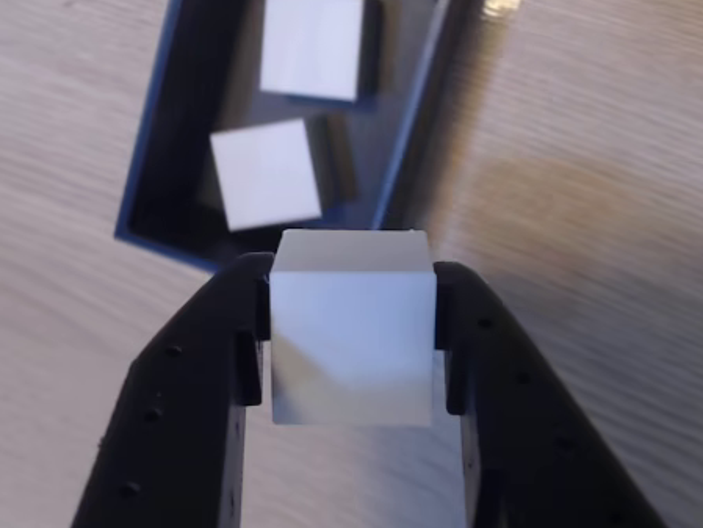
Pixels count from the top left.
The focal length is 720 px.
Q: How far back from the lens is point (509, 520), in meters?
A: around 0.073 meters
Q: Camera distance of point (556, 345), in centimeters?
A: around 18.5 centimeters
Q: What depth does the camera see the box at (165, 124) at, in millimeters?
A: around 170 millimeters
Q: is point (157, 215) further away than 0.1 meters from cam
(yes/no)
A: yes
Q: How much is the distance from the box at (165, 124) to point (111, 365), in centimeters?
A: around 7.8 centimeters
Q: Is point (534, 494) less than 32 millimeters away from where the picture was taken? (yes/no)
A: no
